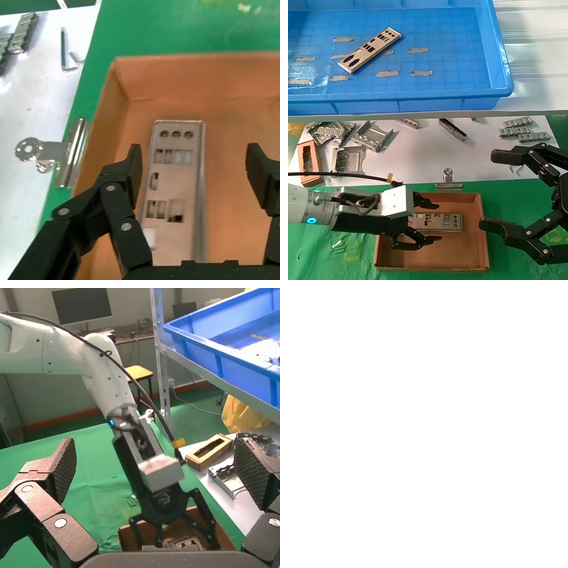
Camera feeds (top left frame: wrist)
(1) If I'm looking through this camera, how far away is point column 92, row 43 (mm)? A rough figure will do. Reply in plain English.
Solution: Roughly 339 mm from the viewpoint.
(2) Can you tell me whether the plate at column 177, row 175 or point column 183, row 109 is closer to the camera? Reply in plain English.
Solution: It looks like the plate at column 177, row 175 is nearer.
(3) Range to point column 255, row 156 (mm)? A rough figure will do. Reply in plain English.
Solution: I'd say 138 mm.
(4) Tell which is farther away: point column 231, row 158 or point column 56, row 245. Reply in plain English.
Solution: Farther: point column 231, row 158
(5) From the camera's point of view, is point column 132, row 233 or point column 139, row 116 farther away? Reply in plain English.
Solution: It would be point column 139, row 116.
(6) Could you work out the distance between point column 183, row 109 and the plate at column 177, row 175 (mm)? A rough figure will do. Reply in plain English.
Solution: Looks like 76 mm.
